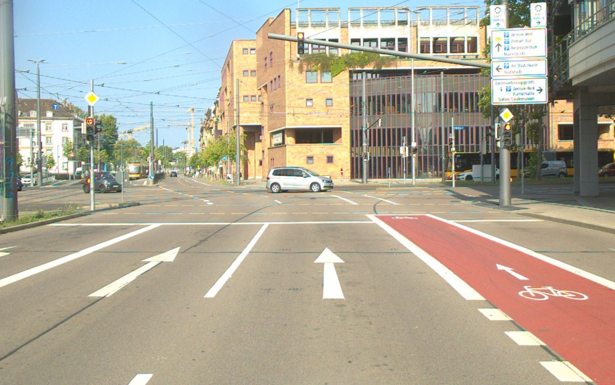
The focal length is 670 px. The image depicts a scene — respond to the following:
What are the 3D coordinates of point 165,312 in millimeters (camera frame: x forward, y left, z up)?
(7208, 1498, -1208)

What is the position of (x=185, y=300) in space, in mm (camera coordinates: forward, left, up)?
(7792, 1401, -1181)

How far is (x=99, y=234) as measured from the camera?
15.6 m

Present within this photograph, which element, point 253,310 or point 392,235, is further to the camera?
point 392,235

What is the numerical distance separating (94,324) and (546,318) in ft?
14.9

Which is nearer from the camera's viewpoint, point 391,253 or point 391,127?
point 391,253

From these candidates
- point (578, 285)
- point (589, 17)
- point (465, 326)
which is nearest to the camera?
point (465, 326)

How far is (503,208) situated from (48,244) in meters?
16.8

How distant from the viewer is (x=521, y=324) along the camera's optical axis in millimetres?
6626

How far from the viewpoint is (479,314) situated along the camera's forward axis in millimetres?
6986

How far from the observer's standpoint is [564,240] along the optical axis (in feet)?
45.3

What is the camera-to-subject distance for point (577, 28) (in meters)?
24.2

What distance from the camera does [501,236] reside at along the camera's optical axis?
14.6 metres

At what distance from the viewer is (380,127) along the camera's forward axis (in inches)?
3128

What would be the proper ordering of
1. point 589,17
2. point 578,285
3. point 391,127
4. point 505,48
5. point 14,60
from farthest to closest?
point 391,127
point 505,48
point 589,17
point 14,60
point 578,285

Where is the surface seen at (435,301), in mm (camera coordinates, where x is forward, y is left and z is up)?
(7706, -1483, -1193)

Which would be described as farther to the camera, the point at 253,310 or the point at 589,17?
the point at 589,17

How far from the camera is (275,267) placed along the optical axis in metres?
10.4

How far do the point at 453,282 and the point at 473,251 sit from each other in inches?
129

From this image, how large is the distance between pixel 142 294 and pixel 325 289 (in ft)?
7.36

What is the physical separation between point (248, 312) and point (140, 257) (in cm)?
494

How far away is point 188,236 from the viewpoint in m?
15.0

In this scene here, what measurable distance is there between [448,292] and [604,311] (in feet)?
6.01
